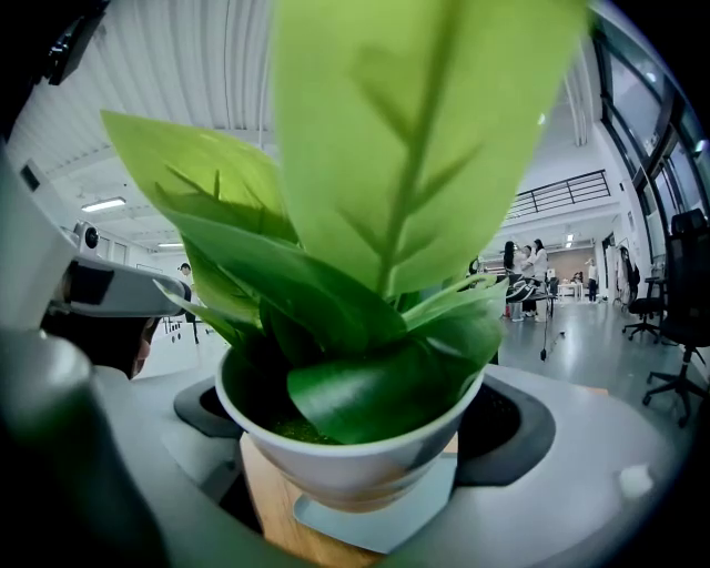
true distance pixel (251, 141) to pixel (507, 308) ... 5.23 m
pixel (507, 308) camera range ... 2.95 m
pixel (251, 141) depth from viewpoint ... 1.28 m
